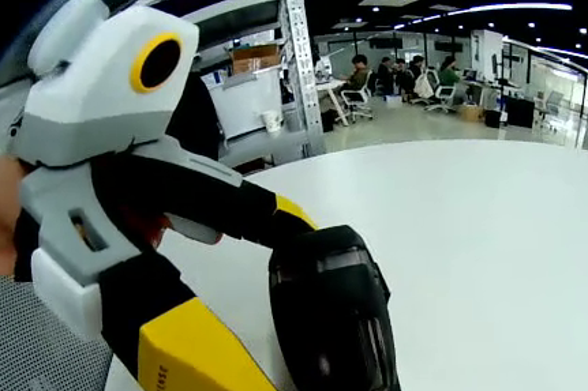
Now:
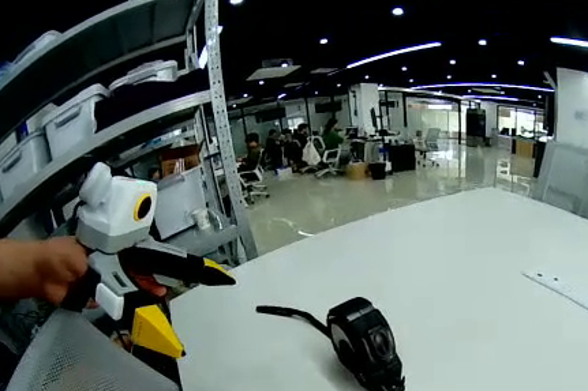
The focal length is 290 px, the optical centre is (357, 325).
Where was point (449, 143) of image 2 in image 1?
[570, 114]
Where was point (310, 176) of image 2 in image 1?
[420, 108]
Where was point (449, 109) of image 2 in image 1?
[574, 80]
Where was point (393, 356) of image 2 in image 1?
[390, 383]
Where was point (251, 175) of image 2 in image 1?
[356, 95]
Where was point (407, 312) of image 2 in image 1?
[473, 283]
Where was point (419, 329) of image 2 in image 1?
[485, 322]
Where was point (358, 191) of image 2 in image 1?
[468, 133]
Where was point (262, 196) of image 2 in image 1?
[365, 118]
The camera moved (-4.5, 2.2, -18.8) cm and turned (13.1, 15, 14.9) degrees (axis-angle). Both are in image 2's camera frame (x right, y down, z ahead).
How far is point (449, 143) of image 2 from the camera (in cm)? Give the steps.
Same point in image 1: (570, 114)
Lens distortion: too large to triangulate
Depth ≈ 518.5 cm
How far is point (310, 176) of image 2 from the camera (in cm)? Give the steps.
Same point in image 1: (420, 108)
Lens distortion: too large to triangulate
Depth ≈ 503.0 cm
